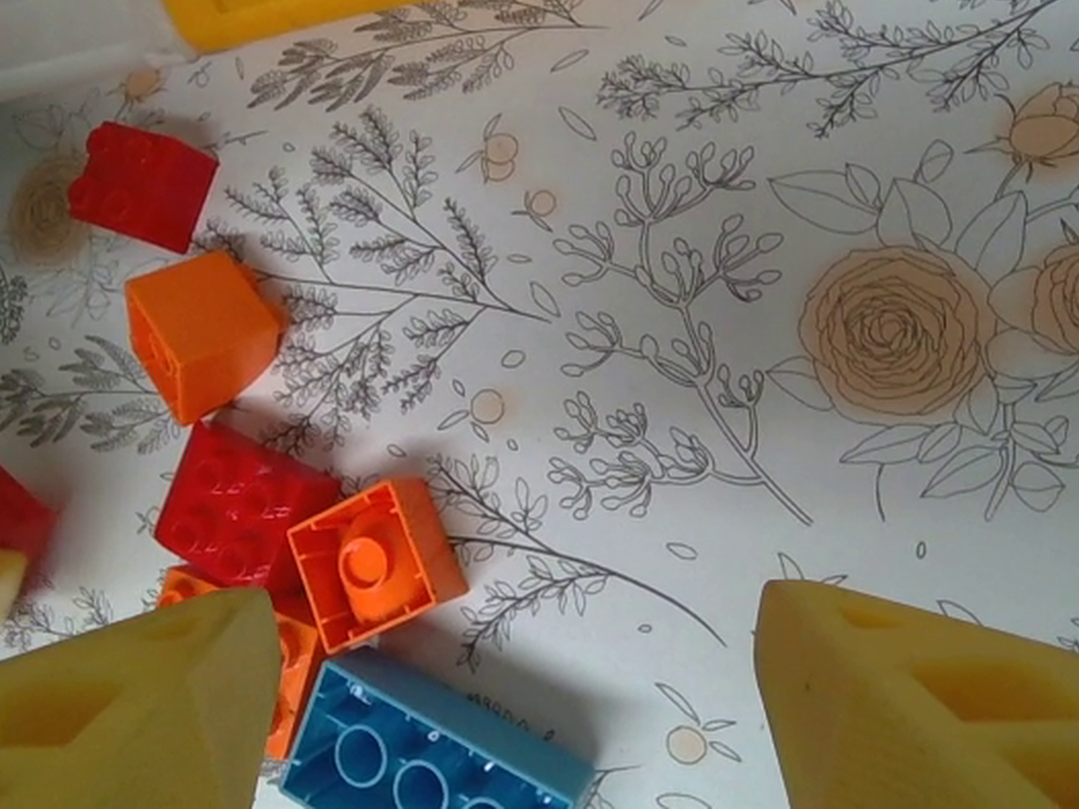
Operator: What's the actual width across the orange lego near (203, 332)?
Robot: 1.5 inches
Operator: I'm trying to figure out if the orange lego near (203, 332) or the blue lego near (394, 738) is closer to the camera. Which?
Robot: the blue lego
